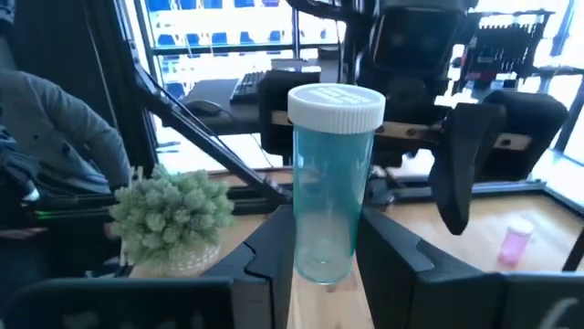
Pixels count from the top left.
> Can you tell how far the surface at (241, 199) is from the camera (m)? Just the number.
0.554
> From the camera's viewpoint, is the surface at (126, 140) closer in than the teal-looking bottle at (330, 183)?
nope
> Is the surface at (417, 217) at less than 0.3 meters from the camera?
nope
